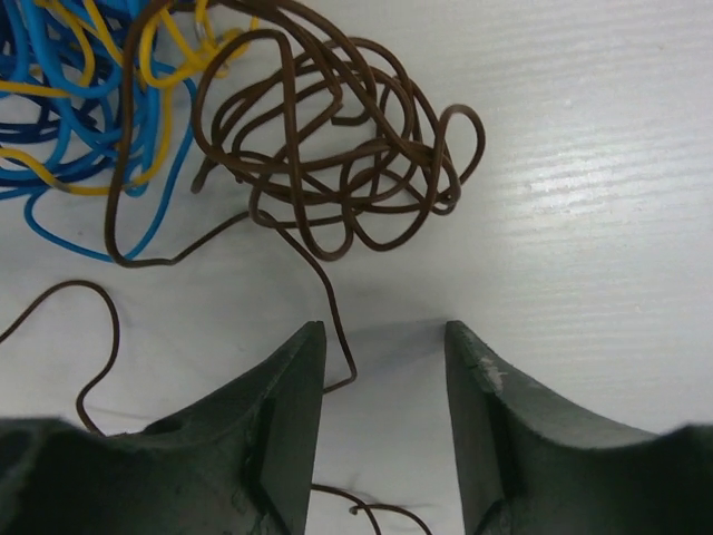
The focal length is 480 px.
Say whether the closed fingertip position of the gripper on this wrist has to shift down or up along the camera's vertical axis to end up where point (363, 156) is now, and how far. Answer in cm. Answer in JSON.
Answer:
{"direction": "up", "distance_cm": 4.7}

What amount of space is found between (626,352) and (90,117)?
166 millimetres

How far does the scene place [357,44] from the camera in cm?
12.1

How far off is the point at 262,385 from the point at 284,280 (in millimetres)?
60

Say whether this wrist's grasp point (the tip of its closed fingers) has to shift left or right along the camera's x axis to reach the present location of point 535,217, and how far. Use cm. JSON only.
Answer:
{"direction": "right", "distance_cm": 4.2}

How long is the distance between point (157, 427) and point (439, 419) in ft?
0.356

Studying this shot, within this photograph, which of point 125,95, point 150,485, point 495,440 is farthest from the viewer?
point 125,95

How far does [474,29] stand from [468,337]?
77 mm

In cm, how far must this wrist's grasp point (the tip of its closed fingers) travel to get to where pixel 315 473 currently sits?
6.9

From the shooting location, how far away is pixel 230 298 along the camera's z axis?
0.156 meters

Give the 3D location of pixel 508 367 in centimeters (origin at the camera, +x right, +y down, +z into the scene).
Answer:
(3.3, 2.2, 10.2)

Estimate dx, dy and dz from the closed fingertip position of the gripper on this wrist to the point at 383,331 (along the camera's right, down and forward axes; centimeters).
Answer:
(0.0, 0.1, 0.4)

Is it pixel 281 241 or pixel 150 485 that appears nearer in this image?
pixel 150 485

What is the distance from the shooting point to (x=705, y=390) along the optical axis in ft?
0.478

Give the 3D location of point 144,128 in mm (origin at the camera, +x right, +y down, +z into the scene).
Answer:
(-52, -34, 123)

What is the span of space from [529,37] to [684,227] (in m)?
0.068

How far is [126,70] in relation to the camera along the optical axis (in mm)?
102

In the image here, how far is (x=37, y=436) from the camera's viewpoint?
0.034 meters

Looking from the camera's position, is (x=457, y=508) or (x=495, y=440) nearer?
(x=495, y=440)

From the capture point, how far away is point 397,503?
0.591 feet

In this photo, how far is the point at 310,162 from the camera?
0.125m

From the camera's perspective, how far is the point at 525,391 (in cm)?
8.7

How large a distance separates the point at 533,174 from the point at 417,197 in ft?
0.106

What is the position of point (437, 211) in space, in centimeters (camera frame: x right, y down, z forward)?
(2.3, -1.6, 13.5)

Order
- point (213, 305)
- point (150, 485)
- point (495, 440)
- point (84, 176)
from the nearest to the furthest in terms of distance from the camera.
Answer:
1. point (150, 485)
2. point (495, 440)
3. point (84, 176)
4. point (213, 305)

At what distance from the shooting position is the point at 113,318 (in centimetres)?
16.2

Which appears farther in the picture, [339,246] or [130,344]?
[130,344]
